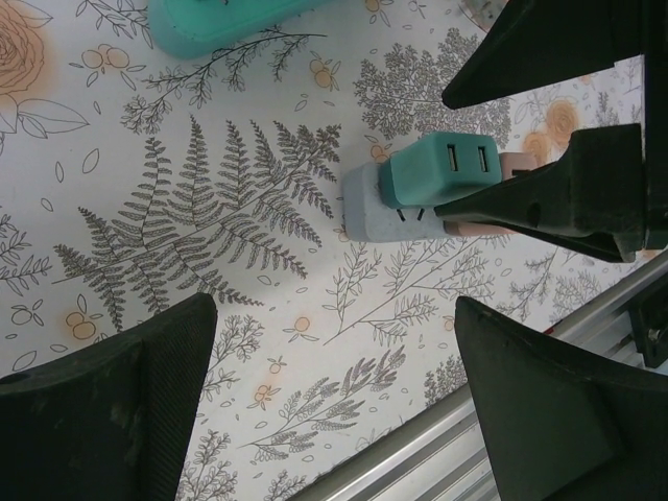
In comparison to the teal strip at column 210, row 26, how is the rail at column 470, row 438 placed relative to the camera: farther or closer?
1: farther
2: closer
1
Given that the teal strip at column 210, row 26 won't move, must the grey socket strip at column 363, row 204 go left or right to reach it?
1: left
2: right
1
To reach the rail at column 470, row 438, does the teal strip at column 210, row 26 need to go left or right, judging by the image?
1: left
2: right
2
With respect to the teal plug at column 438, row 171, is the teal strip at column 210, row 26 on the right or the left as seen in the photo?
1: right
2: left
2
The rail at column 470, row 438 is fixed in place. Closer to the camera or farther from it: which way does the teal plug at column 438, row 171 have to go to reach it?
1: farther
2: closer
1
in the photo, does the teal strip at column 210, row 26 have to go down or up to get to the rail at column 470, row 438?
1: up
2: down
2
If someone slid the teal strip at column 210, row 26 over to the grey socket strip at column 363, row 204, would it travel up or down in the frame?
1: up
2: down
2
